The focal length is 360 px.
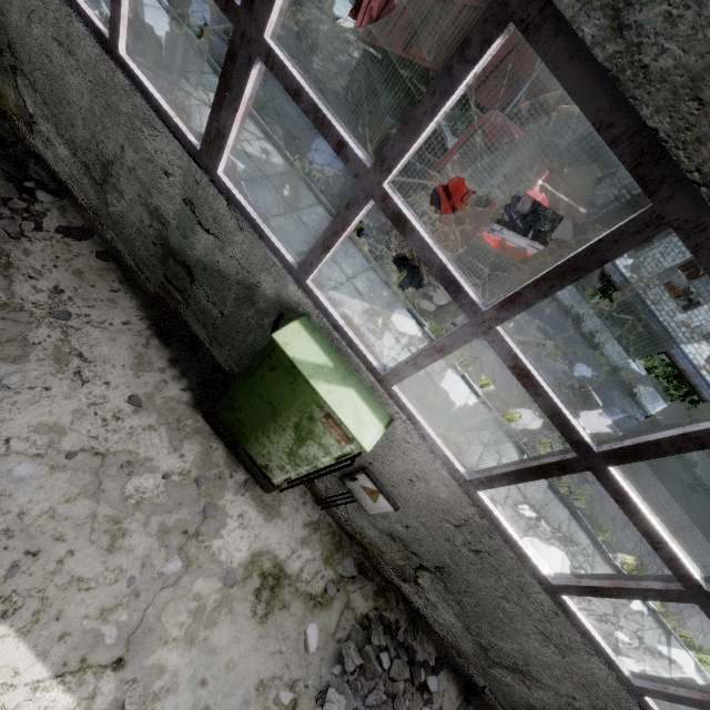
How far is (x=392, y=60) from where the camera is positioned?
11164 millimetres

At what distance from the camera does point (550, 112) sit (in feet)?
72.8

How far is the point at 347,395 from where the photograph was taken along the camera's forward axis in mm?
3336

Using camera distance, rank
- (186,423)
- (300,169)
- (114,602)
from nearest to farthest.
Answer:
(114,602)
(186,423)
(300,169)

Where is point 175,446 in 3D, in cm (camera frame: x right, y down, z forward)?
(-232, 119, 460)

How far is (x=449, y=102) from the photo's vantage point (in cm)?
208

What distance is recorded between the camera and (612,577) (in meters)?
3.12

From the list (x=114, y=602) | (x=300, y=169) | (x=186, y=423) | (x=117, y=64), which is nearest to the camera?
(x=117, y=64)

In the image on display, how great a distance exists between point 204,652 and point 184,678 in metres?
0.25

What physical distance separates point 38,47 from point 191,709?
7199 millimetres

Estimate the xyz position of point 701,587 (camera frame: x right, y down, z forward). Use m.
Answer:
(2.55, 1.71, 2.61)

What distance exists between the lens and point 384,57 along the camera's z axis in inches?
435

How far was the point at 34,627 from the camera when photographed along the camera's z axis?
3305 mm

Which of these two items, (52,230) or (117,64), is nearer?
(117,64)

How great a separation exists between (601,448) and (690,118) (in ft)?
6.57

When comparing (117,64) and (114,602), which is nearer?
(117,64)

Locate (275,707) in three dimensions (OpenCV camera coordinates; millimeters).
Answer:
(-901, 4000, 4031)

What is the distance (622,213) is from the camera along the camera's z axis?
611 centimetres

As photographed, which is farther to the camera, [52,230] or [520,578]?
[52,230]

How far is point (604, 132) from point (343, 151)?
5.16ft

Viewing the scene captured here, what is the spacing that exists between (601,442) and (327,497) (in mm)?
3548

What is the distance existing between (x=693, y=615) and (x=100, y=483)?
1536 cm

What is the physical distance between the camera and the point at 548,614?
143 inches
